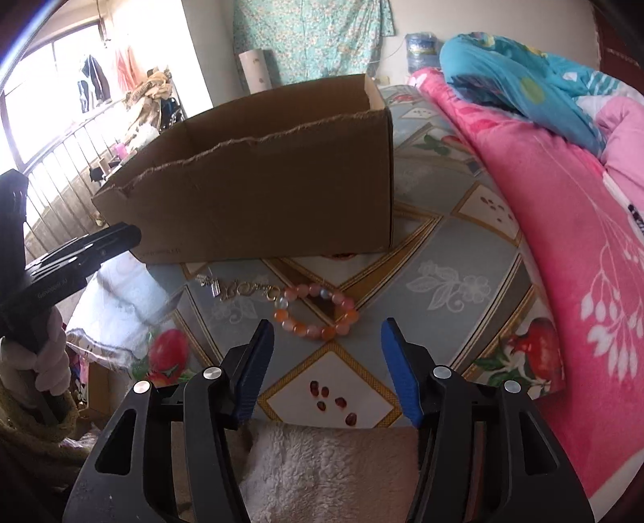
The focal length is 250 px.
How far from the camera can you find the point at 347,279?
15.8 centimetres

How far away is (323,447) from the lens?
94 millimetres

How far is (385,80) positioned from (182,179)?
2.05 meters

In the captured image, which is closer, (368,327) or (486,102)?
(368,327)

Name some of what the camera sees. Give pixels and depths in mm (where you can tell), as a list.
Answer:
- patterned tablecloth (454, 282): 132 mm
- cardboard box (258, 193): 146 mm
- gold chain (242, 287)

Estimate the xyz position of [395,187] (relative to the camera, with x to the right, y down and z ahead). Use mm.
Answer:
(58, -68, 206)

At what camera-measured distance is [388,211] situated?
0.15 m

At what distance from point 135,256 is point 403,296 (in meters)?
0.27

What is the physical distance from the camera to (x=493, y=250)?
134mm

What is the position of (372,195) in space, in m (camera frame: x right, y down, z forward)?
(0.025, -0.042, 0.142)

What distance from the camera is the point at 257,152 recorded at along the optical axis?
0.12 meters

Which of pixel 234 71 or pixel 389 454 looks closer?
pixel 389 454

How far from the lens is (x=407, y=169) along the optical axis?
0.22 meters

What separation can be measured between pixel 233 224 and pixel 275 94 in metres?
0.21

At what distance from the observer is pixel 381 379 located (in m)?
0.11

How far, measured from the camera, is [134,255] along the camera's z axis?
0.704 ft

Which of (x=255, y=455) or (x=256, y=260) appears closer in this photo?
(x=255, y=455)

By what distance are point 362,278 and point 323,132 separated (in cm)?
9.0
